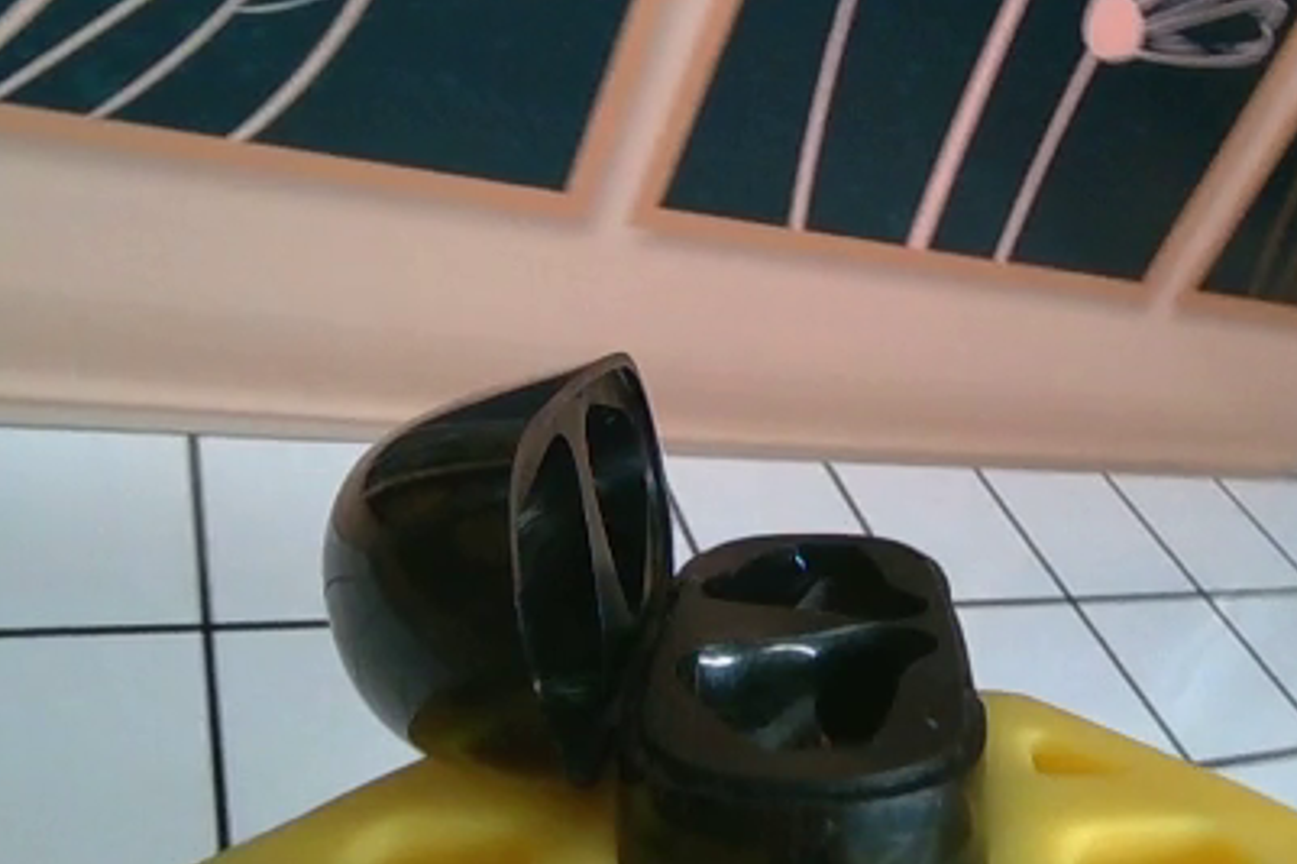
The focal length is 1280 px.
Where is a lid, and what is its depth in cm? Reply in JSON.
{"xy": [496, 561], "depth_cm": 6.6}
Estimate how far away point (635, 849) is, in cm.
6.5
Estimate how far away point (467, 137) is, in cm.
51.0
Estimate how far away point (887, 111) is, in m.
0.59
